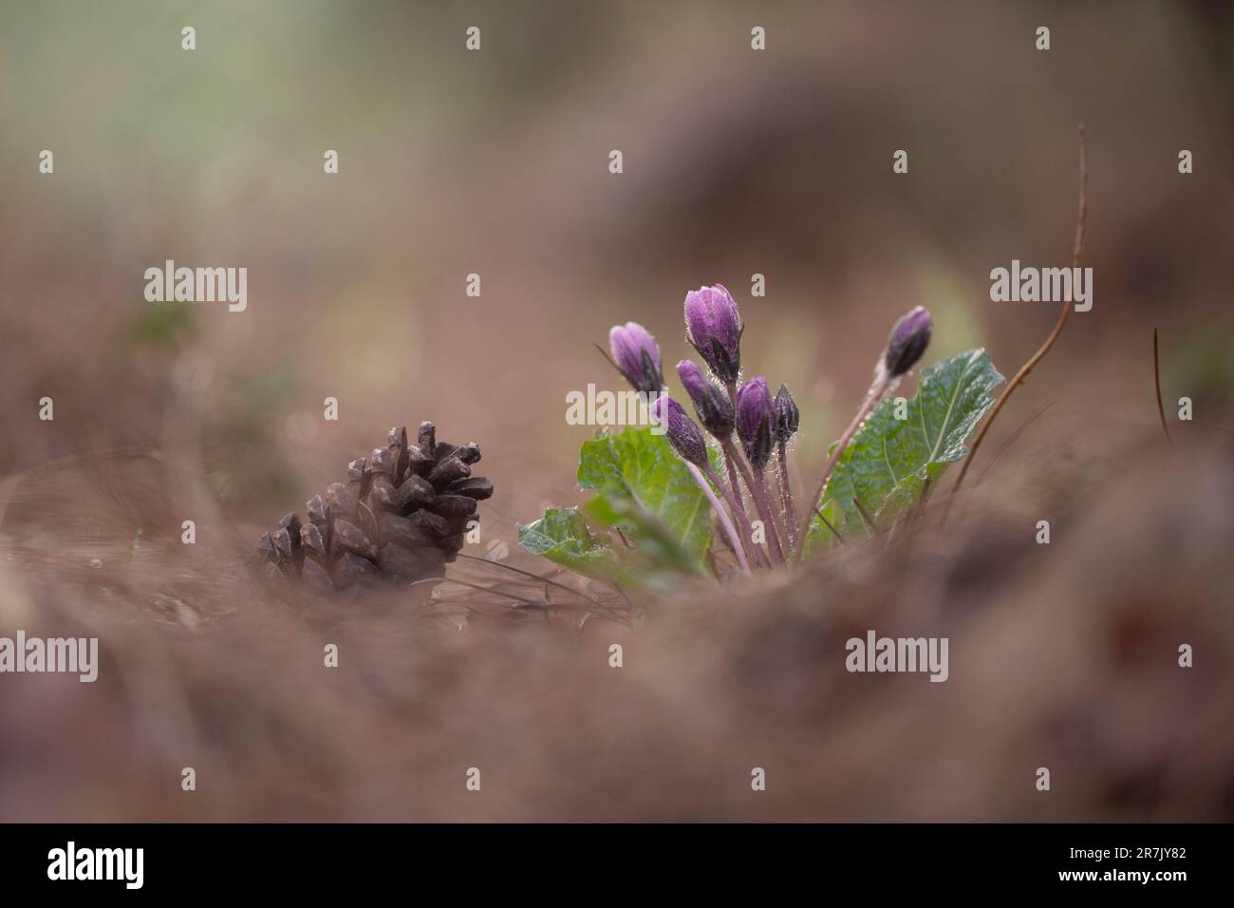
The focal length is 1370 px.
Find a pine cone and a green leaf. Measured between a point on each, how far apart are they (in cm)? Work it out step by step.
Pine cone: pixel (383, 517), depth: about 39.8 cm
Green leaf: pixel (912, 443), depth: about 40.5 cm
Difference in the image plane: about 15.7 cm
Depth difference = 40.5 - 39.8 = 0.7 cm
Straight-line distance = sqrt(difference in the image plane^2 + depth difference^2) = sqrt(15.7^2 + 0.7^2) = 15.7 cm
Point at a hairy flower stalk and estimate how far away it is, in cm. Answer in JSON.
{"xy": [717, 353], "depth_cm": 38.4}
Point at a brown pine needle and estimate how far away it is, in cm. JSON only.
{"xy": [1050, 339], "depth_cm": 35.6}
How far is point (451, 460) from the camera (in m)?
0.404
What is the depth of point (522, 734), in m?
0.313
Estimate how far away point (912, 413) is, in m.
0.407
